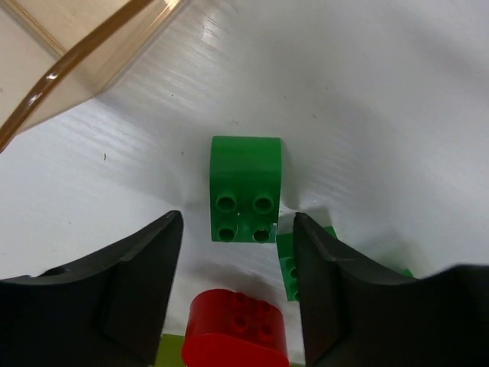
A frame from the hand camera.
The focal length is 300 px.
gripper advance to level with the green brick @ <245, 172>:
0.005 meters
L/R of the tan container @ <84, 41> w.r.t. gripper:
left
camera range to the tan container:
0.122 meters
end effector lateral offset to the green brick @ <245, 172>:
0.006 meters right
